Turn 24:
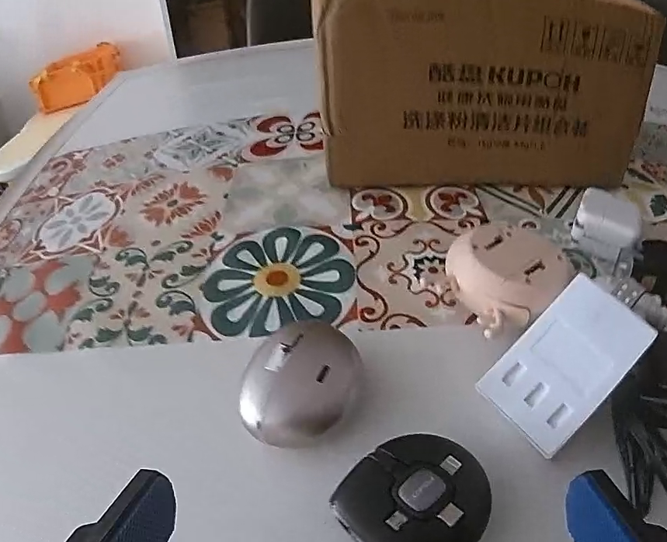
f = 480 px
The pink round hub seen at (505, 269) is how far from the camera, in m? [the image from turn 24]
Seen from the camera, the pink round hub seen at (505, 269) lies at a depth of 0.220 m.
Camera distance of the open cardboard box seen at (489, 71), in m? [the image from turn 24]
The open cardboard box seen at (489, 71) is at a depth of 0.278 m.
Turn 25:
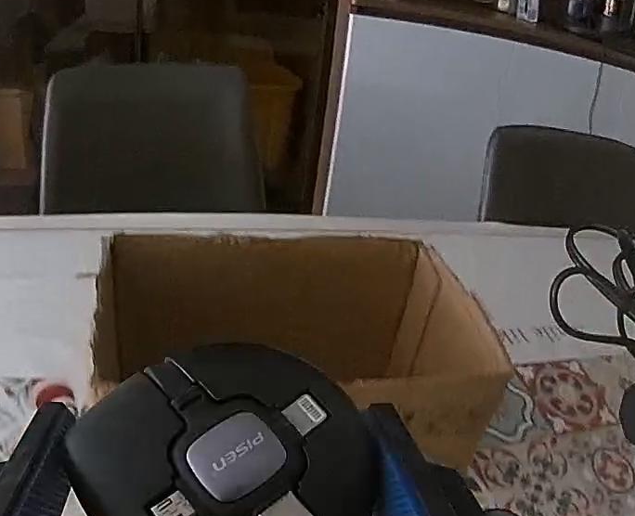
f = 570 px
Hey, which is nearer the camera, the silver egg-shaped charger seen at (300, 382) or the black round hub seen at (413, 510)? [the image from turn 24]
Weighing the silver egg-shaped charger seen at (300, 382) against the black round hub seen at (413, 510) for camera distance, the nearer is the black round hub.
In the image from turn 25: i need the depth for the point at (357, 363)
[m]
The distance between the lens and the point at (357, 363) is 0.481 m.
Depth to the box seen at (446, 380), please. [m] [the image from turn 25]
The picture puts the box seen at (446, 380) at a depth of 0.305 m.
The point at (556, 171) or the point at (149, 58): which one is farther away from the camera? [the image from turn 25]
Of the point at (556, 171) and the point at (149, 58), the more distant from the viewpoint is the point at (149, 58).
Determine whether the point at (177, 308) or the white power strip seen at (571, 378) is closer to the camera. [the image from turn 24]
Of the two, the point at (177, 308) and the white power strip seen at (571, 378), the one nearest the camera is the white power strip seen at (571, 378).
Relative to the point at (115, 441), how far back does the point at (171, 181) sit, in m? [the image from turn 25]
Subtracting the depth of the point at (115, 441) from that of the point at (171, 181) gives 0.880 m.
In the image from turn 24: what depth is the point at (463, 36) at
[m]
The depth of the point at (463, 36) is 0.264 m.
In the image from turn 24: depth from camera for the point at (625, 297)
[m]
The depth at the point at (625, 297) is 0.219 m.
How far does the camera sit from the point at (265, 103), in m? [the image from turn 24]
The point at (265, 103) is at a depth of 0.489 m.
